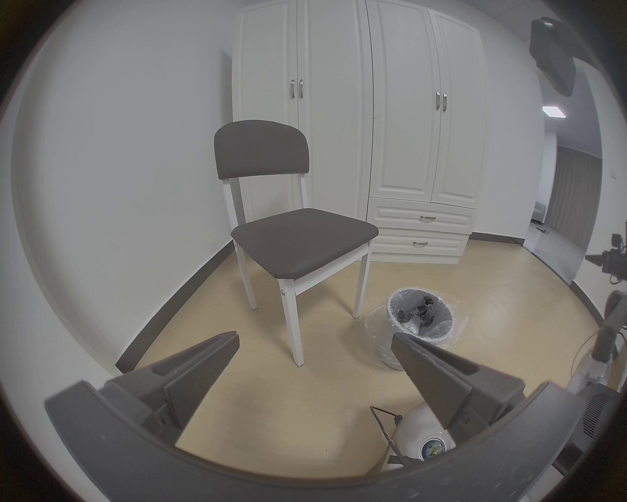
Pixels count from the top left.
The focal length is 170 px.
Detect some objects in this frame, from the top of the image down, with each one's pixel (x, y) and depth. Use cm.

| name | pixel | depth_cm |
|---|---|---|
| dark brown chair | [301, 248] | 40.2 |
| trash can | [406, 299] | 54.3 |
| black plastic trash | [425, 310] | 48.8 |

